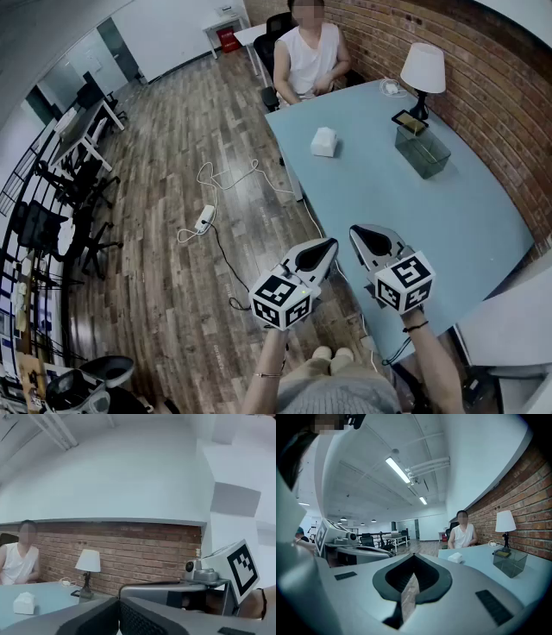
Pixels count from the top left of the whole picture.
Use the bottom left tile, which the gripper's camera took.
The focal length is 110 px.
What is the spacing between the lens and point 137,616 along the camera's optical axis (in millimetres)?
66

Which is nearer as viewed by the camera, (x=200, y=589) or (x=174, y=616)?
(x=174, y=616)

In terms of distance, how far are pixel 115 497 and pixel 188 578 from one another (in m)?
0.945

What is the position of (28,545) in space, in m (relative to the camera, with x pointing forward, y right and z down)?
(0.770, -1.058, 0.168)

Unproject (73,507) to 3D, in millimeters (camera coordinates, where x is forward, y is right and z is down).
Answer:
(1052, -665, -193)

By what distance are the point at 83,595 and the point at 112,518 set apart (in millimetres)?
647

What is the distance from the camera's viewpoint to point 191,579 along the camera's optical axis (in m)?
0.155

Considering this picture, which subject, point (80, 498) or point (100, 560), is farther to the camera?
point (80, 498)

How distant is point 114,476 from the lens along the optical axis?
1.111m

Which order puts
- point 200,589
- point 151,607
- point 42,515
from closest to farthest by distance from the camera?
point 151,607 < point 200,589 < point 42,515

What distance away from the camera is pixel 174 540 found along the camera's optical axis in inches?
36.67

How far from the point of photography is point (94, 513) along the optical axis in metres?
0.978

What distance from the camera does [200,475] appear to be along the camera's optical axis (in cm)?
93.8

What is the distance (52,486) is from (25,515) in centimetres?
64.6

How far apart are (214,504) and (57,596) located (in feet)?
4.112

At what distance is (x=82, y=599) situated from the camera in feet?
1.692

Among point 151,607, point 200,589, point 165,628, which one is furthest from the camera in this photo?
point 200,589

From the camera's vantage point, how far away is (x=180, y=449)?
112.0 centimetres

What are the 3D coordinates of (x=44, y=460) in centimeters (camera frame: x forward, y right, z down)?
(167.0, -178.1, -136.6)

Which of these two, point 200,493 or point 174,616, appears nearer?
point 174,616

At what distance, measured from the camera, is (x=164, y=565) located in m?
0.868

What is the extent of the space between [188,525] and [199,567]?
0.870m

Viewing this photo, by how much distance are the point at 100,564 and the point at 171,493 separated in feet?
2.756
